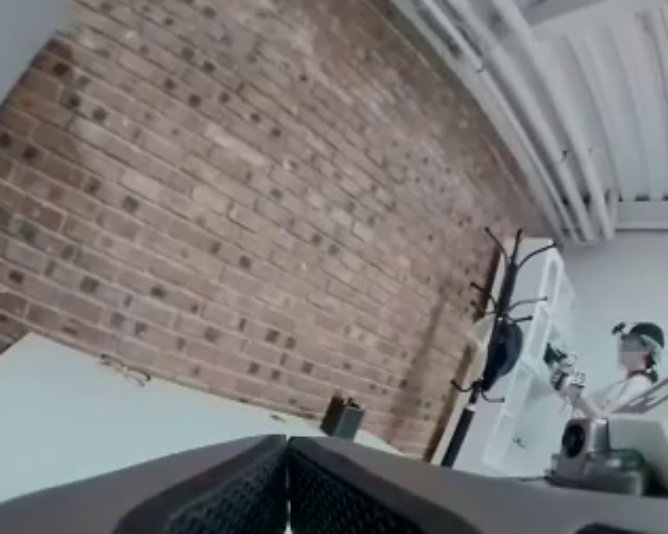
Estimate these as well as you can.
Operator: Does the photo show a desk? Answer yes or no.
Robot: Yes.
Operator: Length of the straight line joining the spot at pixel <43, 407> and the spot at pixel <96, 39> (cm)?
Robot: 91.6
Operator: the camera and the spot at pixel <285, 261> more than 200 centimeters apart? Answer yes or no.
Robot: No.
